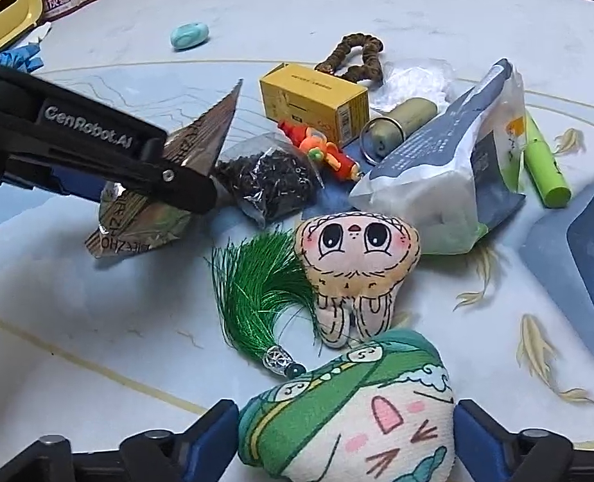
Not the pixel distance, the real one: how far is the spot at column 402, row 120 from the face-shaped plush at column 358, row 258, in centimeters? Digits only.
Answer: 12.0
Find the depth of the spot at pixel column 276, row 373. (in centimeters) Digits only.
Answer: 19.4
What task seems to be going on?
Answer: Grippers seem to be picking up and sorting small items on a table.
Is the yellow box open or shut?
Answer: It looks shut.
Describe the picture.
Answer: Black gripper jaws work over a pale patterned table scattered with small plush toys, a tassel, packets, a box and other odds and ends.
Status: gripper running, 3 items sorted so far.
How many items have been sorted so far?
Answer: 3 items
